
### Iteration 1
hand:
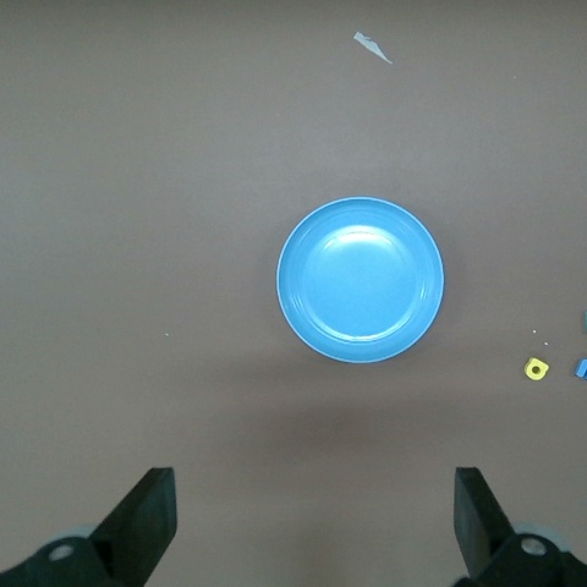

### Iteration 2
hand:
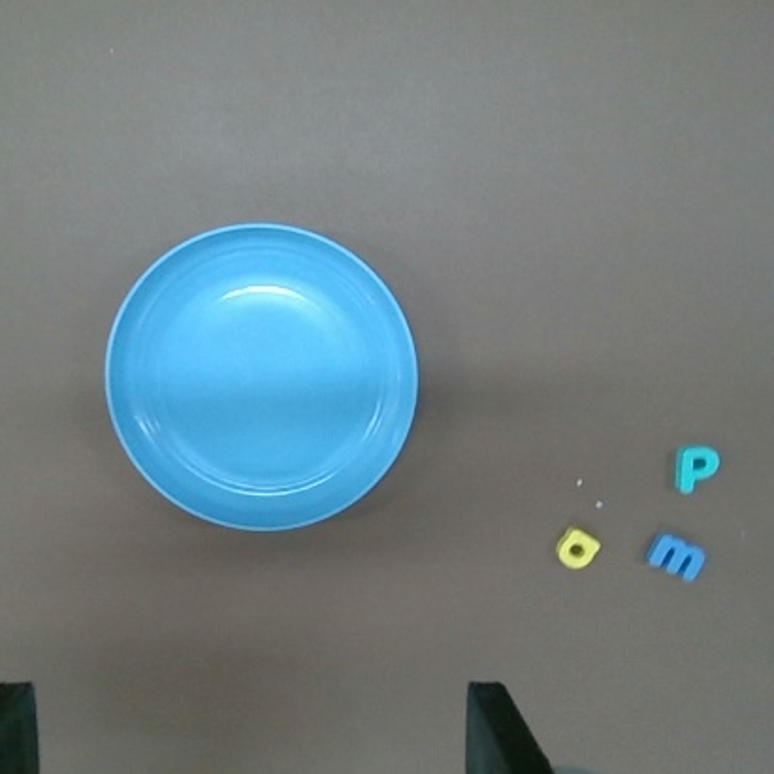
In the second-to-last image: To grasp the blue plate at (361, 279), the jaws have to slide right.
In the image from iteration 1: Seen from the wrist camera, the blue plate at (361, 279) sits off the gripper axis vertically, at 1.9in up.
